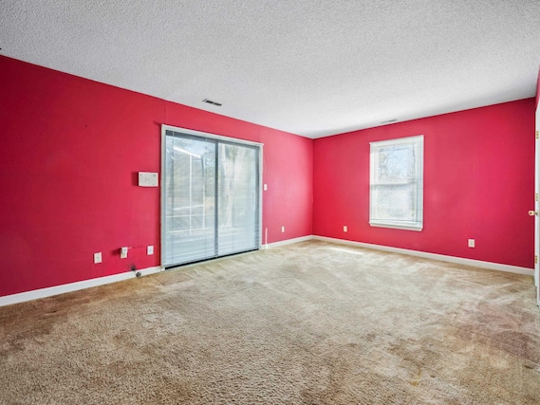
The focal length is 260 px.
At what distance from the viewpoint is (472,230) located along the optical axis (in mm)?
4105

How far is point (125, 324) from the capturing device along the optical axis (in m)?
2.23

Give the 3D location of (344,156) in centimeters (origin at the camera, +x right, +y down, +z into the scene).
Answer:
(161, -98, 569)

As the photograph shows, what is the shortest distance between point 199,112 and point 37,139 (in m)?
2.08

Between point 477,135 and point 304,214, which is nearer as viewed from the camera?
point 477,135

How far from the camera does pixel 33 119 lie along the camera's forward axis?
2772 mm

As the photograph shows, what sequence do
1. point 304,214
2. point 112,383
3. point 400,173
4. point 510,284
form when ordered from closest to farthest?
point 112,383, point 510,284, point 400,173, point 304,214

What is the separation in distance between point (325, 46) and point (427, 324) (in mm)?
2591

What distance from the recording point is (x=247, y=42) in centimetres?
235

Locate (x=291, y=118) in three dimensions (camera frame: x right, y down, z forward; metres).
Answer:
(0.38, -1.48, 4.64)

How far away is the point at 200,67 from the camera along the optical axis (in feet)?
9.30

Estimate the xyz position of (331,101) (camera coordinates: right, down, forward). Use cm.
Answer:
(89, -145, 382)

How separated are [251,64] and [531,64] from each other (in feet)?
9.43

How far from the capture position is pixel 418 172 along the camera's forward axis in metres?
4.63

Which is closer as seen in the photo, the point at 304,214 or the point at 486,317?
the point at 486,317

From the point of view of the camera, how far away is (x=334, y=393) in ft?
4.80

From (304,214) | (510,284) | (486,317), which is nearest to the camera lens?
(486,317)

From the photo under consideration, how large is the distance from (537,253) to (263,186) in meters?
3.94

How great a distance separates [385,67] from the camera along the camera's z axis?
2.79 metres

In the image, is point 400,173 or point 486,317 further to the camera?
point 400,173

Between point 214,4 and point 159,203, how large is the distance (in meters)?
2.60

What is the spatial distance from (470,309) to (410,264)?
1636 millimetres

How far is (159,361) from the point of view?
1.74 meters
